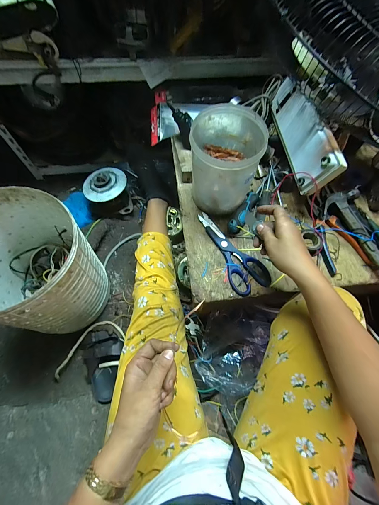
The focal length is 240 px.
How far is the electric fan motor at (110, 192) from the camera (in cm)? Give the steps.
Opposite edges: (107, 166), (107, 217)
Actual size parallel to the image plane ~ 18.5 cm
Apparent size = 217 - 166 = 51 px
Depth = focal length * actual size / apparent size = 240 * 18.5 / 51 = 87.1 cm
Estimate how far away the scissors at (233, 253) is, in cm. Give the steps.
Opposite edges: (203, 212), (245, 297)
Actual size parallel to the image plane ~ 20.5 cm
Apparent size = sqrt((245 - 203)**2 + (297 - 212)**2) = 95 px
Depth = focal length * actual size / apparent size = 240 * 20.5 / 95 = 51.8 cm
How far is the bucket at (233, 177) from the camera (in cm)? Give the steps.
Opposite edges: (227, 103), (227, 214)
Actual size parallel to the image plane ~ 22.8 cm
Apparent size = 214 - 103 = 111 px
Depth = focal length * actual size / apparent size = 240 * 22.8 / 111 = 49.3 cm
